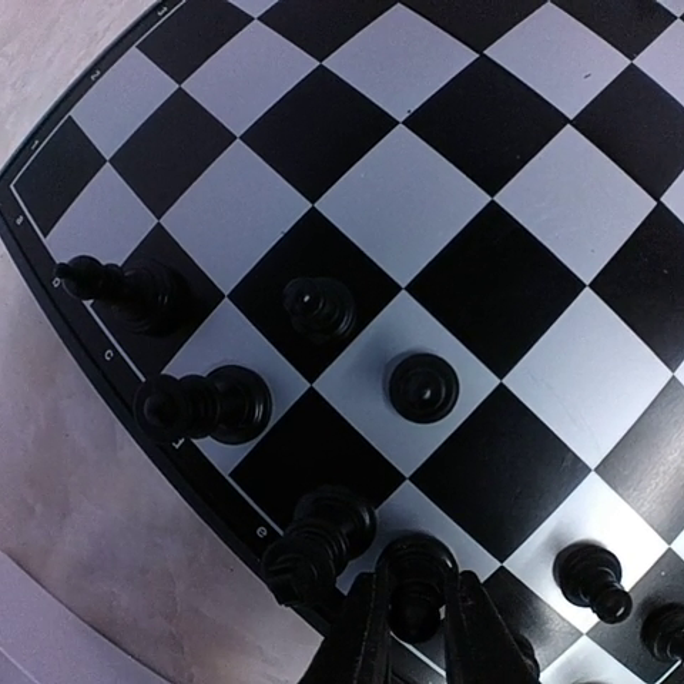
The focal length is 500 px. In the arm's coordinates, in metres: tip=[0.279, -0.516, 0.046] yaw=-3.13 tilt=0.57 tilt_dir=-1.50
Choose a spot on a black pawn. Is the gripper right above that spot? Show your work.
Black pawn: at (586, 569)
Spot straight below the gripper: (415, 592)
Error right in the picture ≈ 0.040 m
Error up in the picture ≈ -0.001 m
Picture right, in the arm's axes = (cos(yaw), sin(yaw)) = (cos(-3.13), sin(-3.13)) = (-1.000, -0.012)
Picture up, in the arm's axes = (-sin(yaw), cos(yaw)) = (0.012, -1.000)
Move = error right · picture right + error up · picture up = 0.040 · (-1.000, -0.012) + (-0.001) · (0.012, -1.000) = (-0.040, 0.001) m
Goal = tip + move = (0.279, -0.516) + (-0.040, 0.001) = (0.239, -0.515) m
Distance to move = √((-0.040)² + 0.001²) = 0.040 m
Lined up (within 0.02 m)? 0.040 ≥ 0.02, so no
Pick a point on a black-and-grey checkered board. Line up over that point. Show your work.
Black-and-grey checkered board: at (580, 200)
Spot straight below the gripper: (415, 592)
Error right in the picture ≈ 0.043 m
Error up in the picture ≈ 0.089 m
Picture right, in the arm's axes = (cos(yaw), sin(yaw)) = (cos(-3.13), sin(-3.13)) = (-1.000, -0.012)
Picture up, in the arm's axes = (-sin(yaw), cos(yaw)) = (0.012, -1.000)
Move = error right · picture right + error up · picture up = 0.043 · (-1.000, -0.012) + 0.089 · (0.012, -1.000) = (-0.042, -0.090) m
Goal = tip + move = (0.279, -0.516) + (-0.042, -0.090) = (0.237, -0.606) m
Distance to move = √((-0.042)² + (-0.090)²) = 0.099 m
Lined up before moving (within 0.02 m)? 0.099 ≥ 0.02, so no
